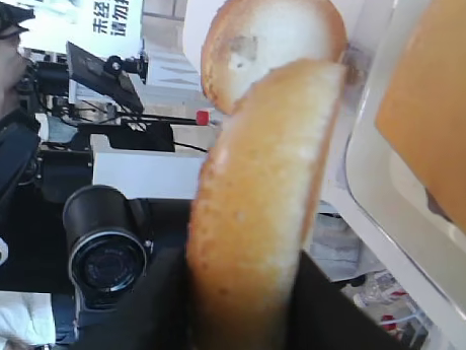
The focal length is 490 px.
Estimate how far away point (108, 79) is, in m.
1.165
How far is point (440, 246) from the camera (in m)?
0.246
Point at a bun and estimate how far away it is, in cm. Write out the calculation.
Location: (273, 25)
Opposite edges: (202, 68), (332, 5)
Apparent size = sqrt((332 - 202)^2 + (68 - 5)^2) = 144 px
Real size: about 9.0 cm
Depth = focal length * real size / apparent size = 490 * 9.0 / 144 = 30.6 cm
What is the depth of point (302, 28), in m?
0.305
